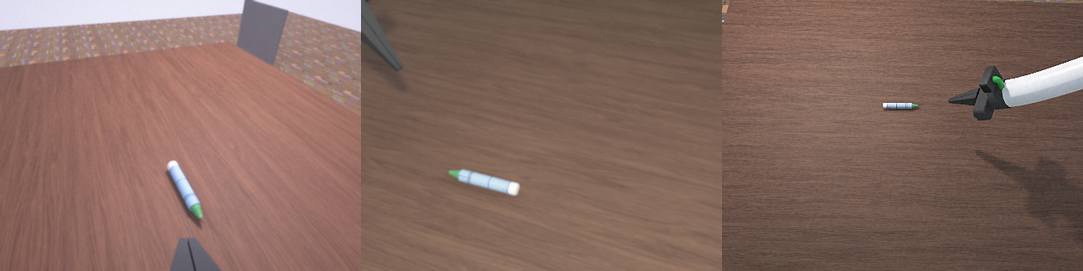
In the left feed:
Point (42, 152) to the marker near (185, 189), how far?
0.264 metres
What depth would a depth sensor at the camera report for the marker near (185, 189)?
0.328 metres
what is the distance from camera to point (156, 154) minus the distance to point (3, 217)
0.100 metres
